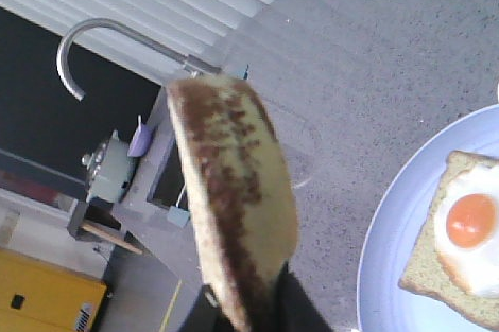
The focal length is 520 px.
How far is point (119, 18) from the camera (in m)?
1.630
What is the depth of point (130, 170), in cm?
202.2
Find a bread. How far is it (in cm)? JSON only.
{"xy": [241, 199], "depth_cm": 10.0}
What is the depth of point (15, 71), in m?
2.036
